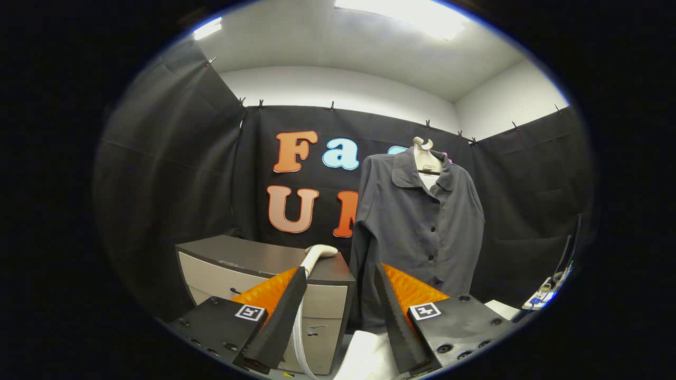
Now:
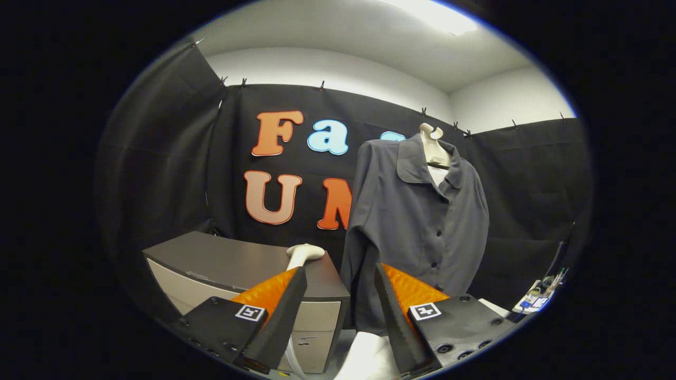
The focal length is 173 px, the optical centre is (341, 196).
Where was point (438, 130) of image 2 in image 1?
[429, 141]
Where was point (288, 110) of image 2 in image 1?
[303, 130]
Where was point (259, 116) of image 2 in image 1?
[278, 136]
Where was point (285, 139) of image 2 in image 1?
[302, 157]
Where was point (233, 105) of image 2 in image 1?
[253, 126]
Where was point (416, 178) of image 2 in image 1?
[408, 183]
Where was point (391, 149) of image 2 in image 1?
[387, 161]
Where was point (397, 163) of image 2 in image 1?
[392, 172]
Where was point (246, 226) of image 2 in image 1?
[268, 234]
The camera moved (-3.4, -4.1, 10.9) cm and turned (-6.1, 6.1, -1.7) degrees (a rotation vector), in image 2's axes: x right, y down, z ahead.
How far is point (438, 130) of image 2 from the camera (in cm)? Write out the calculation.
Match in image 1: (429, 141)
Lens distortion: too large to triangulate
Depth by eye ≈ 45.7 cm
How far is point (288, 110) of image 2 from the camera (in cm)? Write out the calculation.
Match in image 1: (303, 130)
Lens distortion: too large to triangulate
Depth by eye ≈ 95.6 cm
